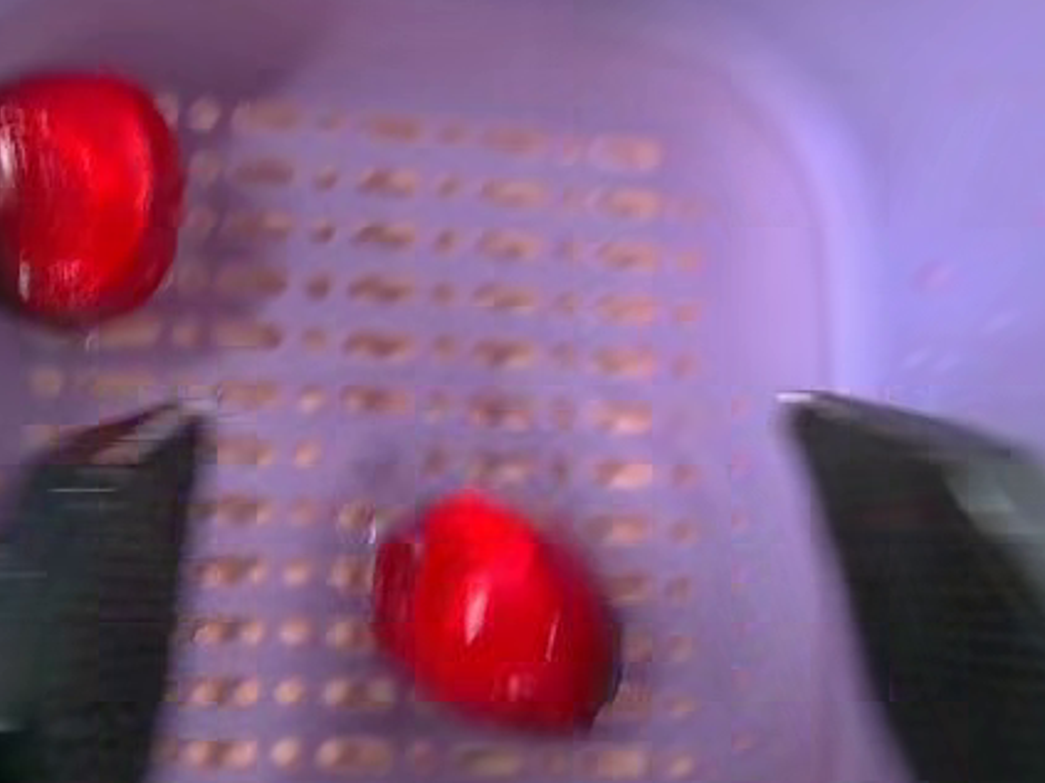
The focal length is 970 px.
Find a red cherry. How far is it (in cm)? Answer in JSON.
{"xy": [490, 611], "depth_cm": 11.2}
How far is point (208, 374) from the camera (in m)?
0.126
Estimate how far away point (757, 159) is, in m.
0.142
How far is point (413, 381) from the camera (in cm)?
13.1
